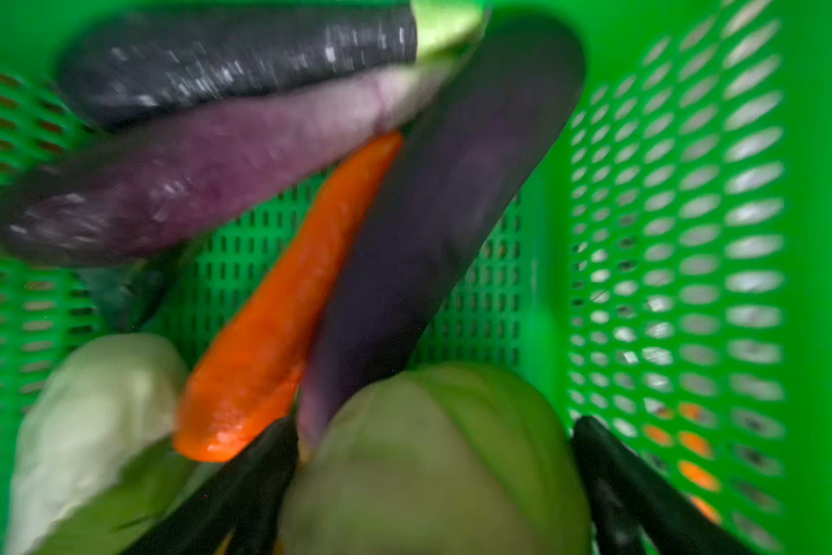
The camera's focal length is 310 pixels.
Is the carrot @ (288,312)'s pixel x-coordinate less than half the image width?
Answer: yes
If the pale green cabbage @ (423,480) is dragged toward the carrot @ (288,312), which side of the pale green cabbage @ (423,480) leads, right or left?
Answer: left
